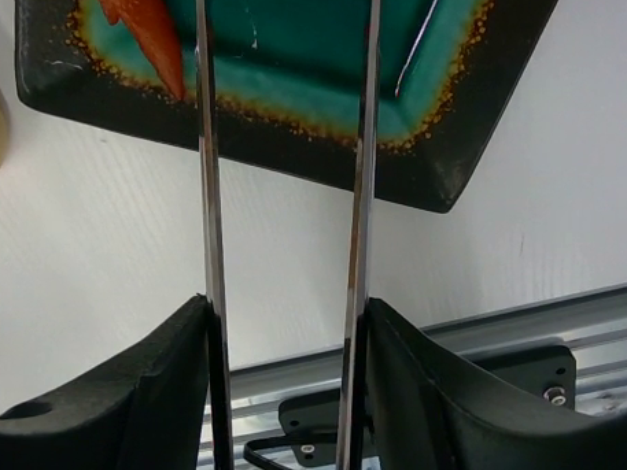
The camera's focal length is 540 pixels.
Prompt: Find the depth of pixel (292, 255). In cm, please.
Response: 30.7

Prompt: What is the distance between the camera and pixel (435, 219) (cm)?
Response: 29.8

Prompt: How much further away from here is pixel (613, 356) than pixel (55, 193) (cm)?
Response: 8.5

